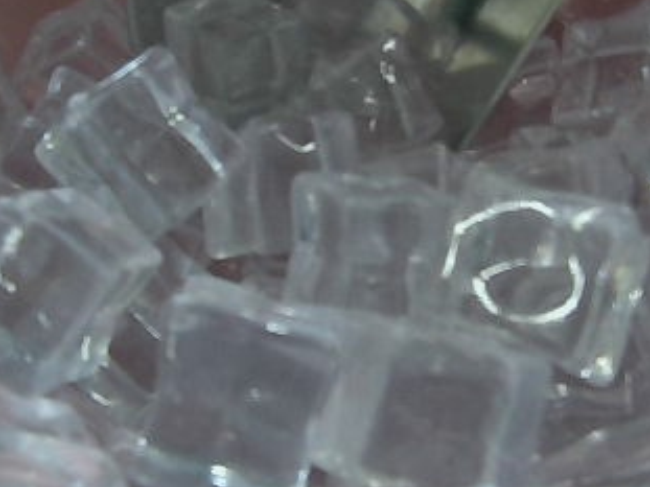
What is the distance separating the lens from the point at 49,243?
6.63 inches

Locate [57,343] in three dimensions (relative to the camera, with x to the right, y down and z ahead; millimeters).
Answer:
(-45, 17, 165)

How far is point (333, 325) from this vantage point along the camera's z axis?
15.5cm

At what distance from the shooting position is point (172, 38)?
0.202m

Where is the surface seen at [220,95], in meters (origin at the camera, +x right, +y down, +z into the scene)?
(-0.022, -0.032, 0.205)

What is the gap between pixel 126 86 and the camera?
19.3 centimetres

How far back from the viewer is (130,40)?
209mm

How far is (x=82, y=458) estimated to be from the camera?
143 millimetres

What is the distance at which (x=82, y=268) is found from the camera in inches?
6.66

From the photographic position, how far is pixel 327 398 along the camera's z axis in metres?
0.150

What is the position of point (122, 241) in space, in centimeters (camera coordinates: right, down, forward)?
(-3.6, 0.0, 17.5)

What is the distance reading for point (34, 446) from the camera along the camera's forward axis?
0.141 meters
